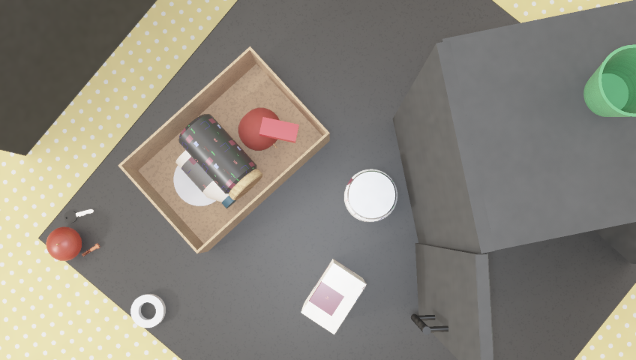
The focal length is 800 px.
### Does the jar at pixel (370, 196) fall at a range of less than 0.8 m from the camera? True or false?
false

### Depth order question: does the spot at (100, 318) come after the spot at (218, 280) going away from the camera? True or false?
true

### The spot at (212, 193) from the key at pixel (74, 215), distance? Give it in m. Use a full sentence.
The direct distance between the spot at (212, 193) and the key at pixel (74, 215) works out to 0.27 m.

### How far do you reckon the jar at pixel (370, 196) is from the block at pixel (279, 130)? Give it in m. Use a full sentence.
The estimated distance from the block at pixel (279, 130) to the jar at pixel (370, 196) is 0.19 m.

